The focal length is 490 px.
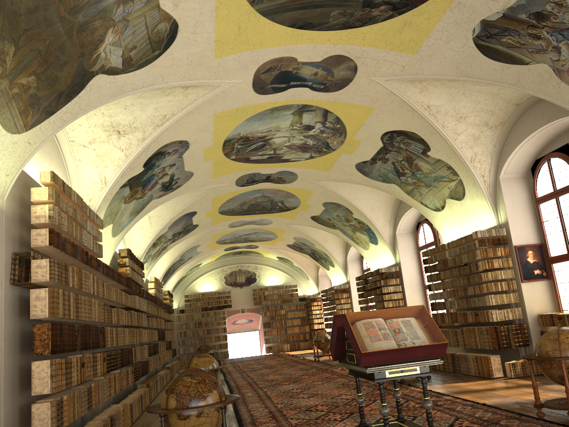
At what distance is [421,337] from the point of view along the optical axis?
687 centimetres

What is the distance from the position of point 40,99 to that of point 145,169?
19.0 ft

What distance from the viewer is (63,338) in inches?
315

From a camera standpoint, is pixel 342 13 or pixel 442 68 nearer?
pixel 342 13

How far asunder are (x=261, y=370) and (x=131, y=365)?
302 inches

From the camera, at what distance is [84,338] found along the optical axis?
9403 millimetres

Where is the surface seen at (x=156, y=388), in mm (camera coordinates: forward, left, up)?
(16845, 4360, -5657)

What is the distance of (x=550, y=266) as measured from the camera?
13.1 meters

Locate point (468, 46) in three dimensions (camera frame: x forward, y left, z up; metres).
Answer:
(9.82, -3.67, 3.52)

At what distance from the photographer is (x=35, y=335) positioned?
755 centimetres

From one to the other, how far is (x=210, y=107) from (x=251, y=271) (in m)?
26.9

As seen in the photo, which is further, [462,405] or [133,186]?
[133,186]

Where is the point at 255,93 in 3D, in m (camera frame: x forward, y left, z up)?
(11.90, 0.70, 3.13)

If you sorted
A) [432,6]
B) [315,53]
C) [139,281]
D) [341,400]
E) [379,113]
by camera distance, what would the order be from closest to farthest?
[432,6], [315,53], [341,400], [379,113], [139,281]

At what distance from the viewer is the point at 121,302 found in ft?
45.0

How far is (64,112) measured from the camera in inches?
316

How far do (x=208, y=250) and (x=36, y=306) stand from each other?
24241mm

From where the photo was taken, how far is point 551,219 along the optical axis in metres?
13.0

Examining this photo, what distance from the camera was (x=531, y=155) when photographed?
13274mm

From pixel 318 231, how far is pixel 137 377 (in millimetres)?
14439

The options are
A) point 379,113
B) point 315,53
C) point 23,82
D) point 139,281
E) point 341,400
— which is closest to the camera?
point 23,82

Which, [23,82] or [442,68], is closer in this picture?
[23,82]

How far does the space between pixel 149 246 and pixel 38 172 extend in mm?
10752
